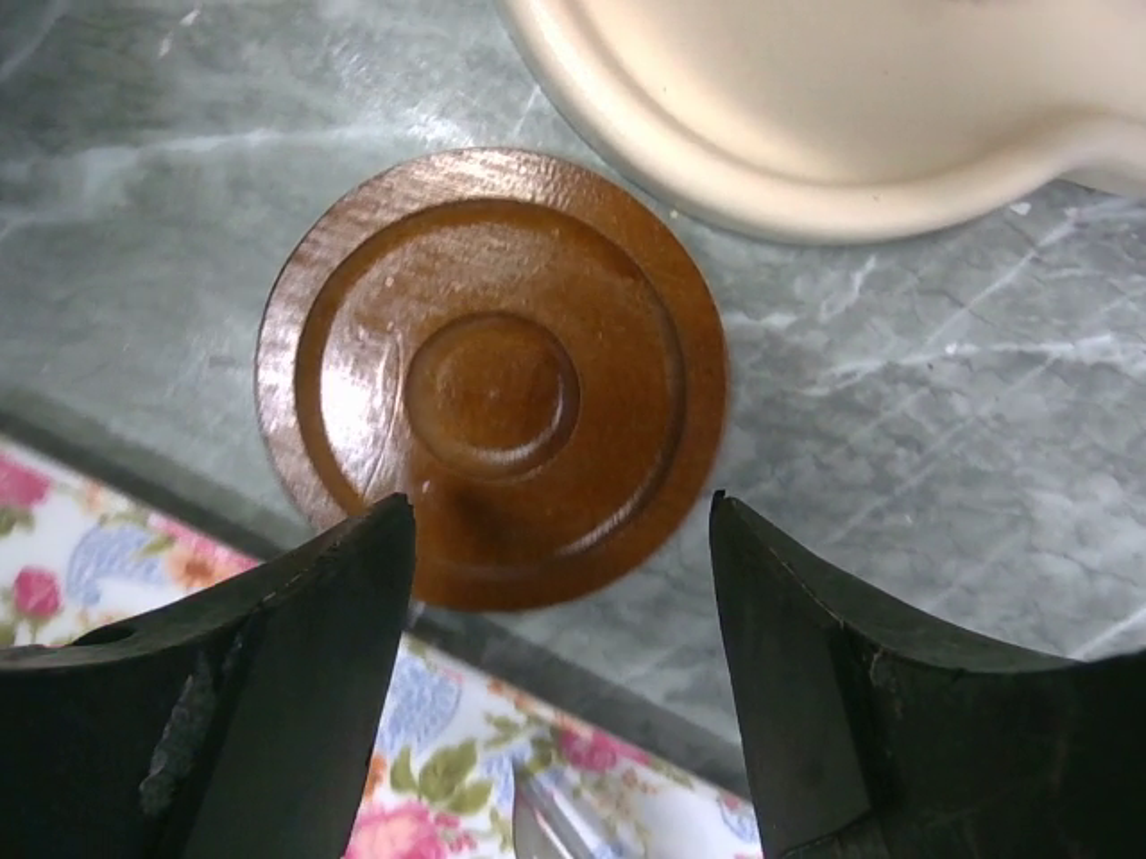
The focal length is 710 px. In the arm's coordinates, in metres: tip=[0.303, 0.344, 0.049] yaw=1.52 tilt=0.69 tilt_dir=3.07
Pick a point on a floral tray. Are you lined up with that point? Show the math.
Floral tray: pixel (90, 559)
Spot straight below the gripper: (563, 482)
Gap right in the picture ≈ -0.119 m
Gap up in the picture ≈ -0.020 m
Picture right, in the arm's axes = (cos(yaw), sin(yaw)) = (cos(1.52), sin(1.52)) = (0.051, 0.999)
Picture up, in the arm's axes = (-sin(yaw), cos(yaw)) = (-0.999, 0.051)
Move = gap right * picture right + gap up * picture up = -0.119 * (0.051, 0.999) + (-0.020) * (-0.999, 0.051) = (0.014, -0.120) m
New position = tip + move = (0.303, 0.344) + (0.014, -0.120) = (0.317, 0.224) m
Distance to move = sqrt(0.014^2 + (-0.120)^2) = 0.121 m
Lined up (within 0.02 m)? 0.121 >= 0.02, so no
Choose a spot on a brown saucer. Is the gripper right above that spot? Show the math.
Brown saucer: pixel (491, 339)
Spot straight below the gripper: (563, 482)
Gap right in the picture ≈ -0.017 m
Gap up in the picture ≈ 0.035 m
Picture right, in the arm's axes = (cos(yaw), sin(yaw)) = (cos(1.52), sin(1.52)) = (0.051, 0.999)
Picture up, in the arm's axes = (-sin(yaw), cos(yaw)) = (-0.999, 0.051)
Move = gap right * picture right + gap up * picture up = -0.017 * (0.051, 0.999) + 0.035 * (-0.999, 0.051) = (-0.036, -0.015) m
New position = tip + move = (0.303, 0.344) + (-0.036, -0.015) = (0.267, 0.329) m
Distance to move = sqrt((-0.036)^2 + (-0.015)^2) = 0.039 m
Lined up (within 0.02 m)? 0.039 >= 0.02, so no
